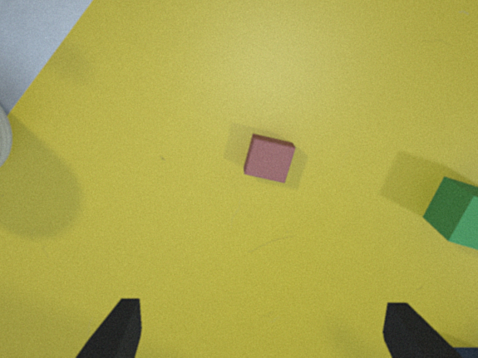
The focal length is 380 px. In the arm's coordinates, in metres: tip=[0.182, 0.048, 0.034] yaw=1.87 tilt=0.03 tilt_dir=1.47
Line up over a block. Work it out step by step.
Block: at (268, 158)
Where the gripper would land: (244, 184)
Error right in the picture ≈ 0.012 m
Error up in the picture ≈ 0.019 m
Picture right, in the arm's axes = (cos(yaw), sin(yaw)) = (cos(1.87), sin(1.87)) = (-0.295, 0.956)
Picture up, in the arm's axes = (-sin(yaw), cos(yaw)) = (-0.956, -0.295)
Move = error right × picture right + error up × picture up = 0.012 × (-0.295, 0.956) + 0.019 × (-0.956, -0.295) = (-0.022, 0.006) m
New position = tip + move = (0.182, 0.048) + (-0.022, 0.006) = (0.160, 0.054) m
Distance to move = √((-0.022)² + 0.006²) = 0.023 m
Lined up already (within 0.02 m)? 0.023 ≥ 0.02, so no
